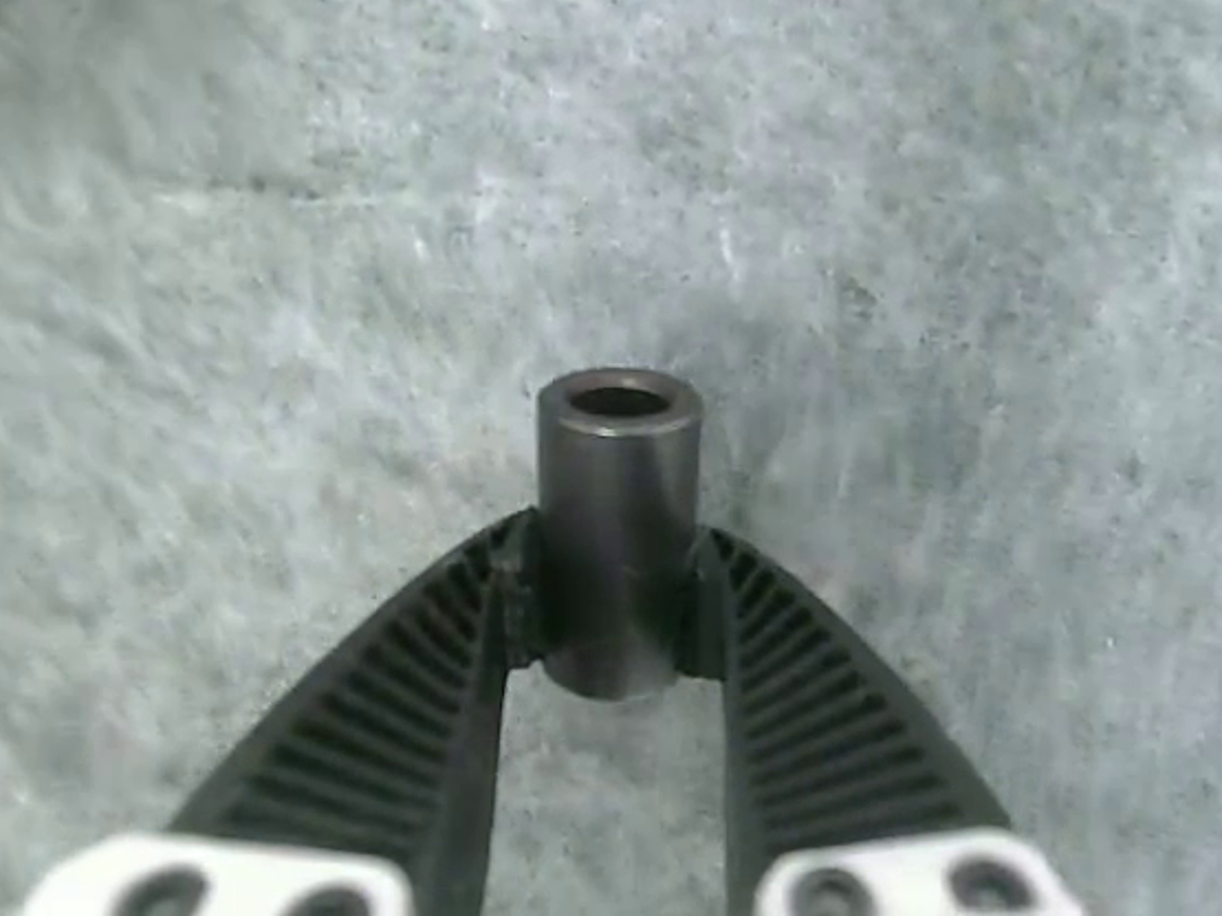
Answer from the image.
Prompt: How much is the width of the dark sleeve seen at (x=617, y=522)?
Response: approximately 19 millimeters

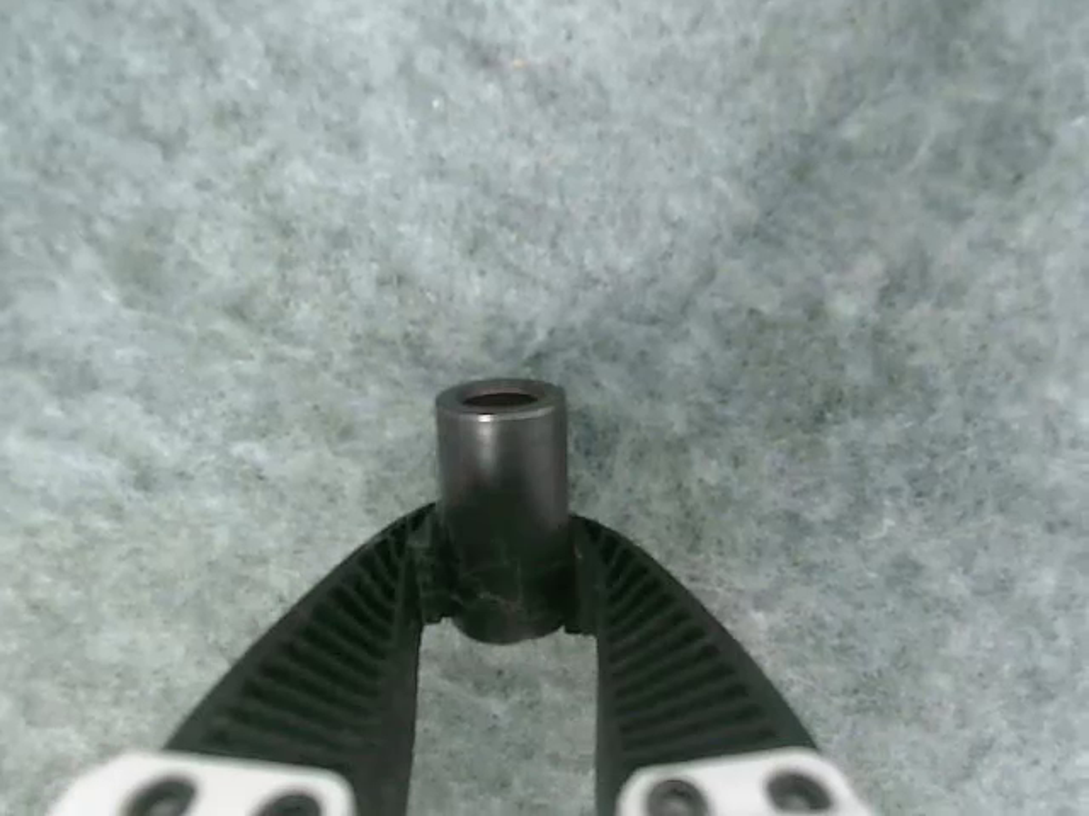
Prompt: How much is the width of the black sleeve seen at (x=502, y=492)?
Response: approximately 18 millimeters

